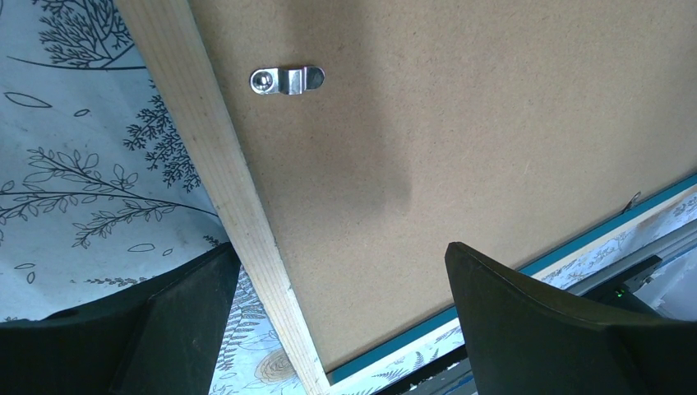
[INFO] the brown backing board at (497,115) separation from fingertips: 93 millimeters
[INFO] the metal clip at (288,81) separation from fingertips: 70 millimeters
